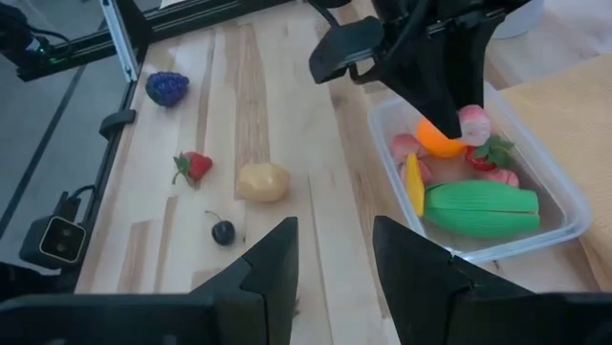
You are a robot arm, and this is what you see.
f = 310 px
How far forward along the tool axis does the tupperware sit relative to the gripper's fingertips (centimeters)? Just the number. 11.6
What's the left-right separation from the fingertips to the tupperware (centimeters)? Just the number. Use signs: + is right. 17.9
